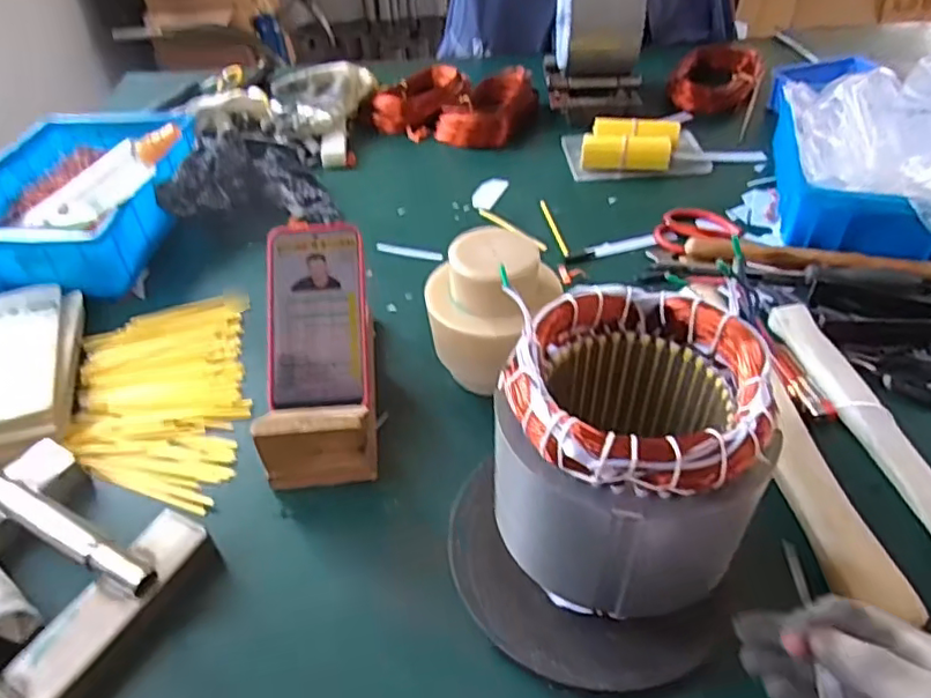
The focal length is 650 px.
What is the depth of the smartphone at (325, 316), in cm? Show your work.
Opposite edges: (315, 224), (320, 406)
Real size parallel to the image plane ~ 15.6 cm
Size in the image = sqrt((320 - 315)**2 + (406 - 224)**2) = 182 px
Depth = focal length * real size / size in the image = 650 * 15.6 / 182 = 55.7 cm
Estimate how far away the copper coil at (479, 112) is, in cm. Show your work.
Opposite edges: (435, 140), (529, 71)
Real size parallel to the image plane ~ 17.3 cm
Size in the image = sqrt((529 - 435)**2 + (140 - 71)**2) = 117 px
Depth = focal length * real size / size in the image = 650 * 17.3 / 117 = 96.1 cm
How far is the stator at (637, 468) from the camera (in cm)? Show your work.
Opposite edges: (620, 284), (620, 620)
Real size parallel to the image plane ~ 20.0 cm
Size in the image = 620 - 284 = 336 px
Depth = focal length * real size / size in the image = 650 * 20.0 / 336 = 38.7 cm
